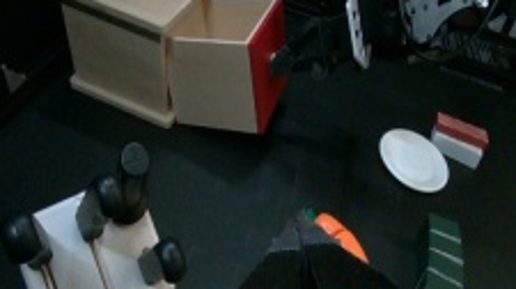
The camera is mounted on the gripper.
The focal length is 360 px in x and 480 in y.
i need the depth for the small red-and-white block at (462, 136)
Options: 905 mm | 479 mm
479 mm

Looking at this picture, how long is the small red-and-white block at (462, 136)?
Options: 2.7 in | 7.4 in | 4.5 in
2.7 in

